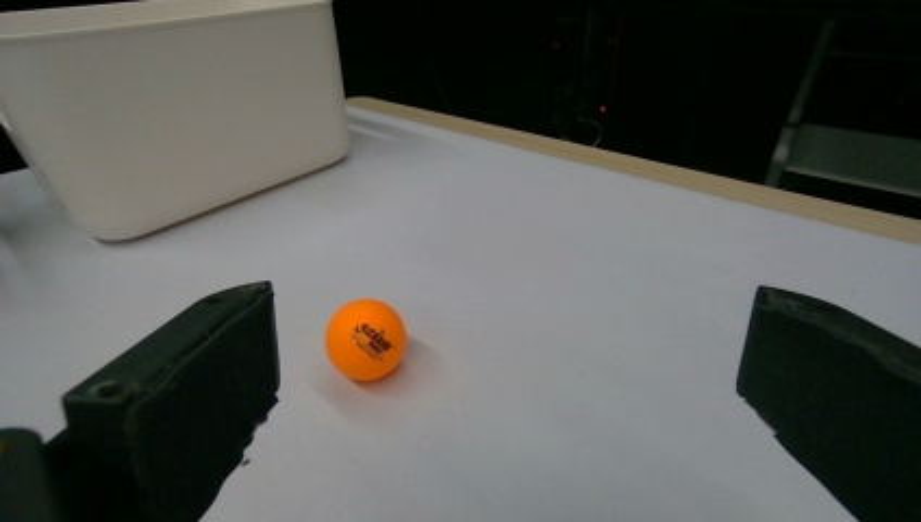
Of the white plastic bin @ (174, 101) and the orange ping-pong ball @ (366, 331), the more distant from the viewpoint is the white plastic bin.
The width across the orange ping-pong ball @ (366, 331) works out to 3.6 cm.
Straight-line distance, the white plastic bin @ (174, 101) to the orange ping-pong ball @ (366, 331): 25.4 cm.
